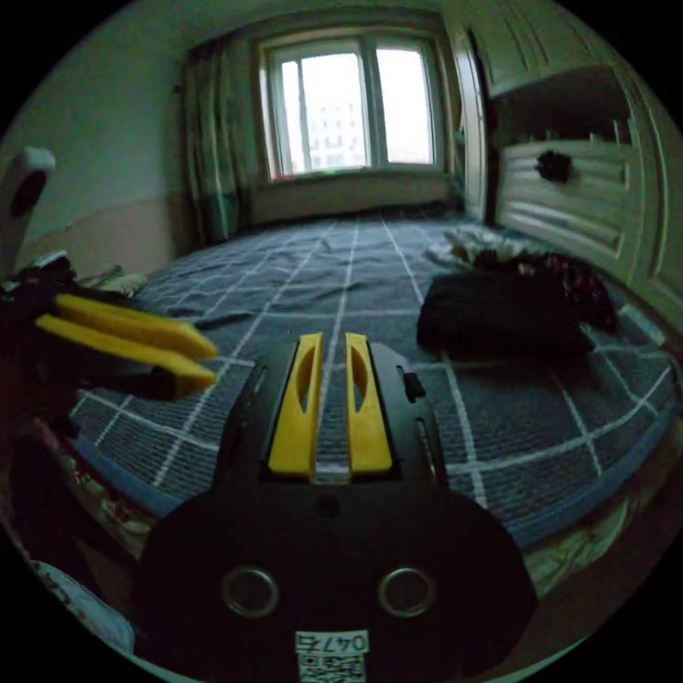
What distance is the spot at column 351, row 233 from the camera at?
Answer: Looking through the camera, the spot at column 351, row 233 is about 56.1 inches away.
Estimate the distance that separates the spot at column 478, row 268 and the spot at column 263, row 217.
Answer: As the crow flies, the spot at column 478, row 268 to the spot at column 263, row 217 is 92.5 inches.
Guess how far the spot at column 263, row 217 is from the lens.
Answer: From the viewpoint of this photo, the spot at column 263, row 217 is 86.6 inches away.
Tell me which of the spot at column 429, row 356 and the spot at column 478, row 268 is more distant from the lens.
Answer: Of the spot at column 429, row 356 and the spot at column 478, row 268, the more distant from the viewpoint is the spot at column 478, row 268.
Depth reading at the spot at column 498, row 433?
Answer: The spot at column 498, row 433 appears at a camera distance of 10.5 inches.
